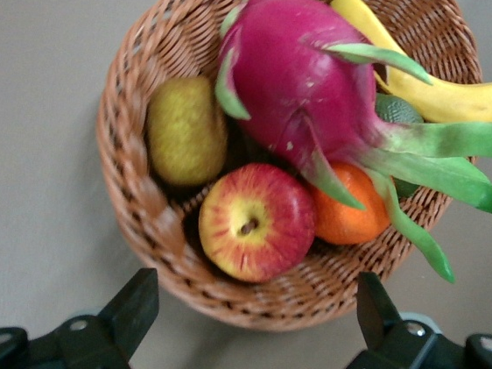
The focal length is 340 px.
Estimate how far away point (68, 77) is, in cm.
23.6
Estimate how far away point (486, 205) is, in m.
0.20
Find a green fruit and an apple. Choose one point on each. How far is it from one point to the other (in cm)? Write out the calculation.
Green fruit: pixel (186, 119), depth: about 19.3 cm
Apple: pixel (257, 211), depth: about 20.1 cm
Difference in the image plane: about 6.7 cm
Depth difference = 20.1 - 19.3 = 0.8 cm
Distance = sqrt(difference in the image plane^2 + depth difference^2) = sqrt(6.7^2 + 0.8^2) = 6.7 cm
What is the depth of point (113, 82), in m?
0.19
